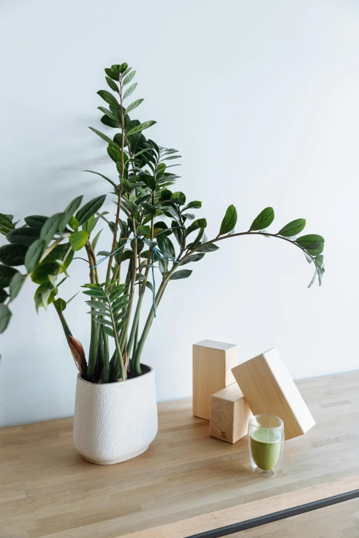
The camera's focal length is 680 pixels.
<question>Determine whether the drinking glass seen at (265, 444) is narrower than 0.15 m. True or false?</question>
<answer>True</answer>
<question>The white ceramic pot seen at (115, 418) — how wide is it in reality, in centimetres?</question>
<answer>16.9 cm</answer>
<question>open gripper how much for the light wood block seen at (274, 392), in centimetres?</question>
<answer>9.7 cm</answer>
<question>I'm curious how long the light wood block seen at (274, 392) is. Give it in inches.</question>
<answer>6.8 in</answer>
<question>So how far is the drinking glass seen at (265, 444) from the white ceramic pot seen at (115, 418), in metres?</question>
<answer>0.265 m</answer>
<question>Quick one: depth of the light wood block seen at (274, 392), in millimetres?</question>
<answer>1272 mm</answer>
